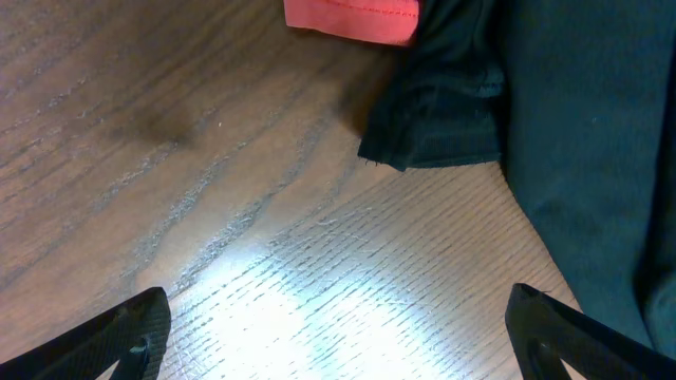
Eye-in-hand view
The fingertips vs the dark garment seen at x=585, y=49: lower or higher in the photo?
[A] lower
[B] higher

[A]

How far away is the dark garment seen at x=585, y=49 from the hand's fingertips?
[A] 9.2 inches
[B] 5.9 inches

[B]

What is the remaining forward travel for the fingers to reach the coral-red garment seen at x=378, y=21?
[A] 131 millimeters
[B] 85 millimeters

[B]

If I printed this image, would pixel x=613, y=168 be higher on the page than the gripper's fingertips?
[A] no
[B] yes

[B]

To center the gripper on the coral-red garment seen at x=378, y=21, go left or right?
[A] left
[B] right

[B]

